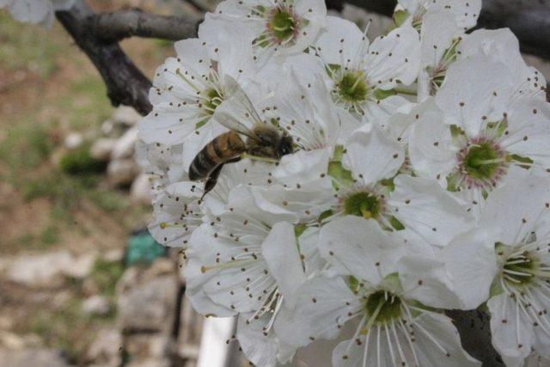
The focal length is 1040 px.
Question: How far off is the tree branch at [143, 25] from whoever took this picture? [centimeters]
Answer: It's roughly 16.8 centimeters from the lens.

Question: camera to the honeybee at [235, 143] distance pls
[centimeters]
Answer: Looks like 12.7 centimeters.

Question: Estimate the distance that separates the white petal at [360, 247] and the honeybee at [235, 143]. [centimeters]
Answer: About 2.3 centimeters, straight-line.

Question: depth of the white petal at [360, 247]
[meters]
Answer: Approximately 0.113 meters.

